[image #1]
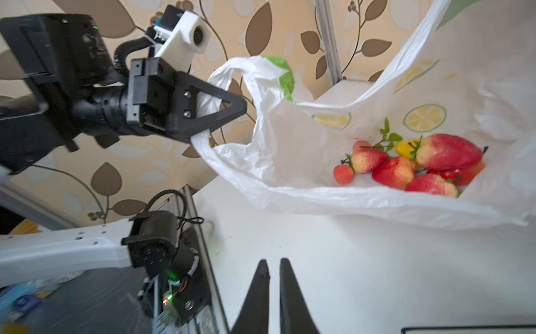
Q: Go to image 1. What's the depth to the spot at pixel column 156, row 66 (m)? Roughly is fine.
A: 0.18 m
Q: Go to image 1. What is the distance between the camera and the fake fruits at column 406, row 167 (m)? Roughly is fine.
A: 0.33 m
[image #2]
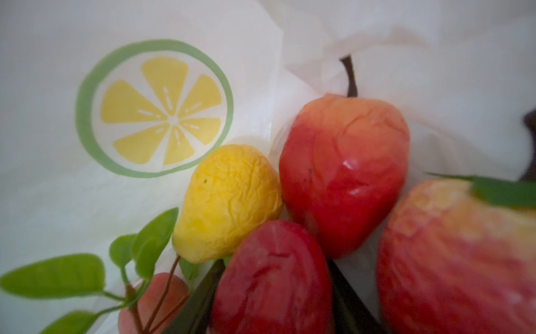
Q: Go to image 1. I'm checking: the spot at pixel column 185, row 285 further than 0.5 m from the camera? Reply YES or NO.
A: NO
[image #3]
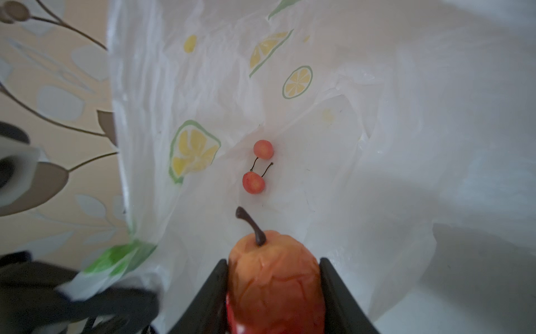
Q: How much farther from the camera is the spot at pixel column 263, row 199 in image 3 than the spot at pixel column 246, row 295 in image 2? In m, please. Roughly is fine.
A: 0.29 m
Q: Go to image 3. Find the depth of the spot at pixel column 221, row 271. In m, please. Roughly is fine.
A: 0.08 m
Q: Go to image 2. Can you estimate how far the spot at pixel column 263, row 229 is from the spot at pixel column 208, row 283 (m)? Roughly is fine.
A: 0.03 m
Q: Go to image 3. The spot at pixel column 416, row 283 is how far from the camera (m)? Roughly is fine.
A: 0.18 m
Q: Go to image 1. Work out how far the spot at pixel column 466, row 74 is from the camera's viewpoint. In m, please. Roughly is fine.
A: 0.25 m
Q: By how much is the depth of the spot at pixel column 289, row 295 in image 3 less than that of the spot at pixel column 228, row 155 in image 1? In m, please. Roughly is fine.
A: 0.14 m
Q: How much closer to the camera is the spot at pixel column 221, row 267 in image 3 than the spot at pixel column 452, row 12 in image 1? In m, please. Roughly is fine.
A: 0.12 m
